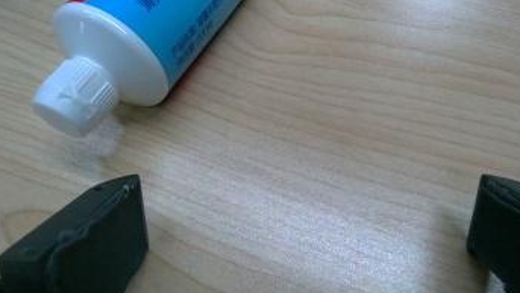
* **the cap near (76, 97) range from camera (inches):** 3.6
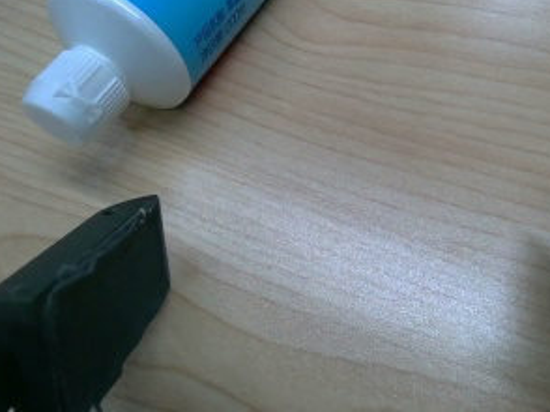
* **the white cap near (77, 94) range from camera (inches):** 3.6
